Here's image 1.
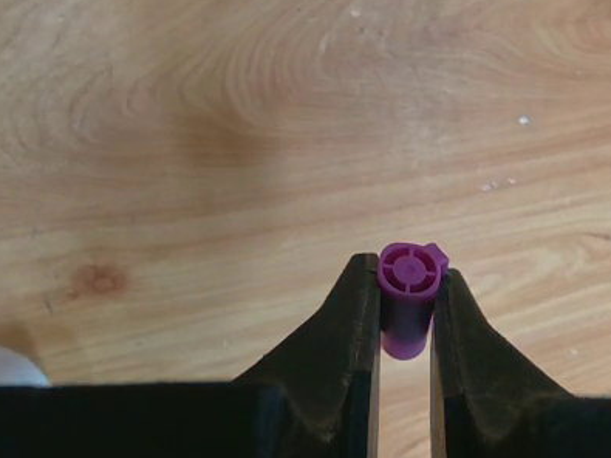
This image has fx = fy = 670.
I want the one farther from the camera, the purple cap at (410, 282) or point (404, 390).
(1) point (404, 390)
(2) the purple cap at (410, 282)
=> 1
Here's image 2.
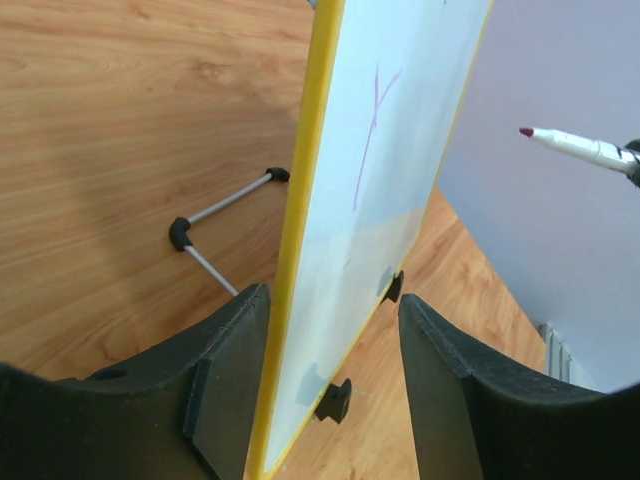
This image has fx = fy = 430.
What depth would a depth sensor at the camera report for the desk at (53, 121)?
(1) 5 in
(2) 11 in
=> 2
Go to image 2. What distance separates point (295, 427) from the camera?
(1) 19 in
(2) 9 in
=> 2
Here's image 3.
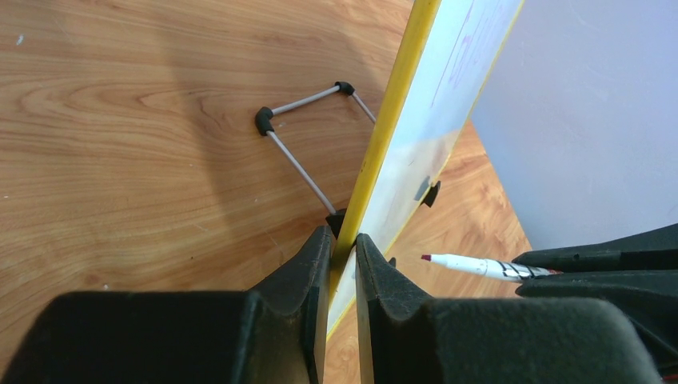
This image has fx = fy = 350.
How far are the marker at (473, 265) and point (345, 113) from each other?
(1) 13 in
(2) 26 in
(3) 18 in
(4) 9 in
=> 4
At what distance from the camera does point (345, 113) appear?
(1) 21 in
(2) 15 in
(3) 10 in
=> 2
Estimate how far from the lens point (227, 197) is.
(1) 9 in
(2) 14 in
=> 1
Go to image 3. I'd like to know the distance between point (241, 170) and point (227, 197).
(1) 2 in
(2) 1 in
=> 2
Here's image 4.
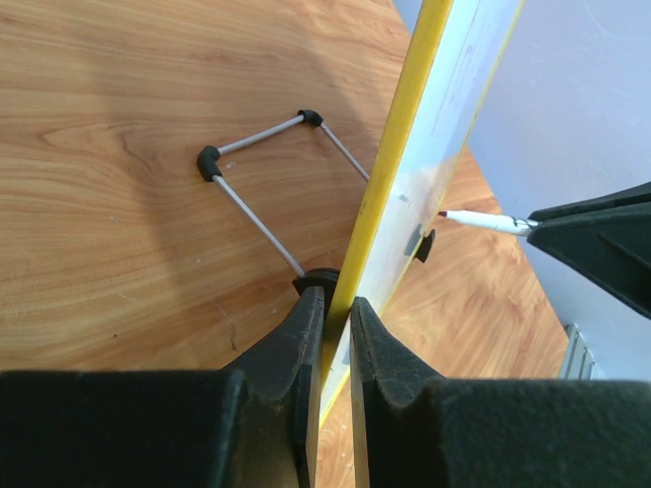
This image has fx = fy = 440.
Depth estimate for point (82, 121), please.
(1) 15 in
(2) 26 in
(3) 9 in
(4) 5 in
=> 3
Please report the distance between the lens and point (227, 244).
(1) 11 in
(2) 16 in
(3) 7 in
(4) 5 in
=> 1
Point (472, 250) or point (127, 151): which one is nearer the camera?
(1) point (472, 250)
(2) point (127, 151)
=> 2
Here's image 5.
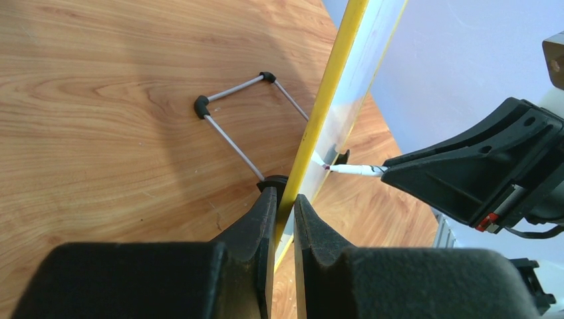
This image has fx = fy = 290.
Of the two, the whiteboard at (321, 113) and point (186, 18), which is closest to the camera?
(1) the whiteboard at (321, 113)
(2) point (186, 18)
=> 1
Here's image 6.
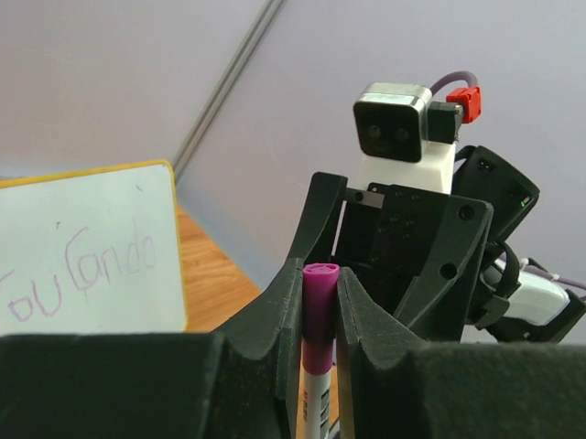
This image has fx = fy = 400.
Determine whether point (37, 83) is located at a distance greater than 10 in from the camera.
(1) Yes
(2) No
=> 1
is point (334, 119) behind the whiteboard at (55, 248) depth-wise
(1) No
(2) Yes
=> 2
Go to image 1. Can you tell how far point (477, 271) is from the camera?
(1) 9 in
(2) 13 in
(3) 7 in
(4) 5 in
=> 1
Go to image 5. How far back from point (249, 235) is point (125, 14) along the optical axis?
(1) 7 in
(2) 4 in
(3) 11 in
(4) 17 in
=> 1
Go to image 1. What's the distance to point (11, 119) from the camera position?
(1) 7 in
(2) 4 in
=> 1
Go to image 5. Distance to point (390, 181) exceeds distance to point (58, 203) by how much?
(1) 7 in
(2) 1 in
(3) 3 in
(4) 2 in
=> 3
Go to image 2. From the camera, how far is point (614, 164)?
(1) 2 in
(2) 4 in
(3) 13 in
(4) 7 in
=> 4
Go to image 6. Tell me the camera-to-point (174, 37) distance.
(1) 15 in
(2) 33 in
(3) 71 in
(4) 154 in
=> 2
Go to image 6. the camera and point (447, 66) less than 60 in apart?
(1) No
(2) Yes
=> 2
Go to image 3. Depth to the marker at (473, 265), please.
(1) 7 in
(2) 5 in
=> 1
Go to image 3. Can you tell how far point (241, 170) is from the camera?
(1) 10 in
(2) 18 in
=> 1
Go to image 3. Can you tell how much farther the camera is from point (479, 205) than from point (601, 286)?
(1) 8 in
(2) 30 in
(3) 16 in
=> 3
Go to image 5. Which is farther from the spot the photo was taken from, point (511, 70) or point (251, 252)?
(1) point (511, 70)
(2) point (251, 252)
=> 1
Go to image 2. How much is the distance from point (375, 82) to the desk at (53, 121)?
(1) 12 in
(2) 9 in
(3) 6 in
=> 2
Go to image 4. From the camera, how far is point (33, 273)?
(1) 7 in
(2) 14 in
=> 1
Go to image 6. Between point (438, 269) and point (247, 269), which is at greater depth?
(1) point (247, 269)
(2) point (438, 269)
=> 1
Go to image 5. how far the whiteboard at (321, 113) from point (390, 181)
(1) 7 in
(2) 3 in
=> 1
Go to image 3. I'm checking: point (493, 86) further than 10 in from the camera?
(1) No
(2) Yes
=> 2
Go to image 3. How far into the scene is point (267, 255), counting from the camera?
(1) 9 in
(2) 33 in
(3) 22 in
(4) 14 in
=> 1
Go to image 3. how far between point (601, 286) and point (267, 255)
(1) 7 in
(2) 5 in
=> 1
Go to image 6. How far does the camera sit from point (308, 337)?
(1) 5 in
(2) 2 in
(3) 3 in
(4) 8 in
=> 1
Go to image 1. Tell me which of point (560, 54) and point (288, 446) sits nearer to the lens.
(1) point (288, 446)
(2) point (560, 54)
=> 1
